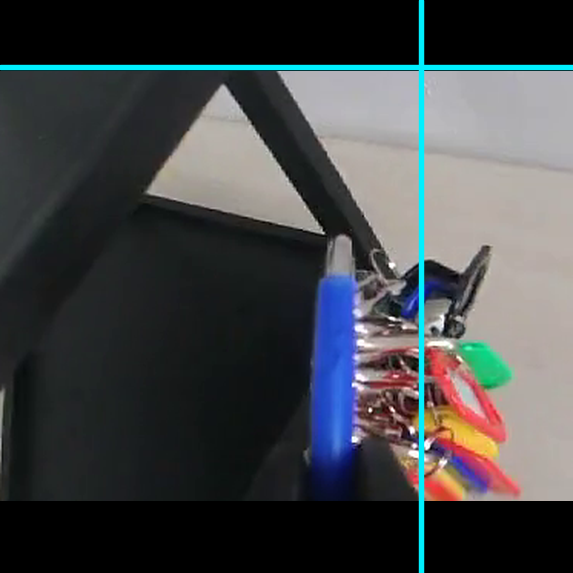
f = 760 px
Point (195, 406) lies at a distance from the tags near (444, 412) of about 5.1 inches.
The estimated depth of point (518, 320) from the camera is 13.6 inches.
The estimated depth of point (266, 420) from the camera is 14.1 inches.
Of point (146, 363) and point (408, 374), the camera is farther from point (146, 363).
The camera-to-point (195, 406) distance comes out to 15.2 inches.
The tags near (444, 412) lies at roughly 12.7 inches from the camera.
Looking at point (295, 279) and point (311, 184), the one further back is point (295, 279).
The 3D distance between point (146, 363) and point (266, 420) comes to 3.7 inches.
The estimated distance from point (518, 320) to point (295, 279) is 4.7 inches.
